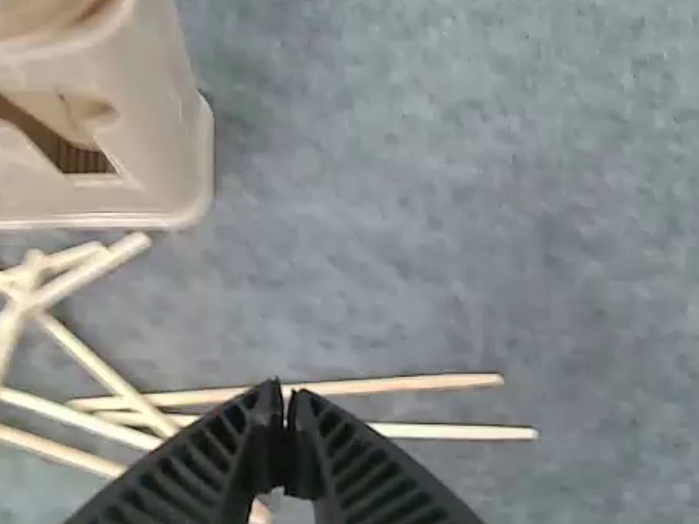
Pick the nearer of point (89, 396) and point (368, 37). point (89, 396)
Compute the depth of point (535, 504) in camera coordinates. [centimetres] 29.5 centimeters
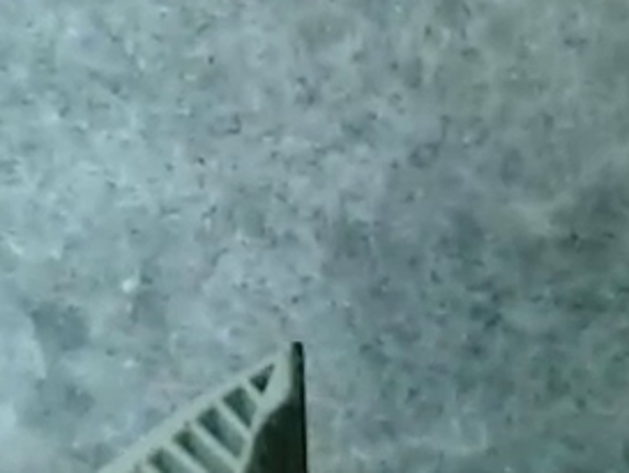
Compute the depth of point (611, 28) in camera coordinates. [centimetres] 12.5 centimeters
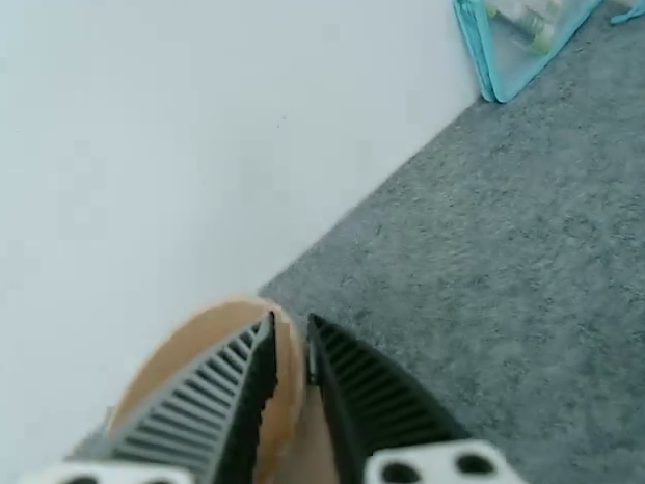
Compute the depth of point (82, 352) in camera coordinates. [centimetres] 38.1 centimeters
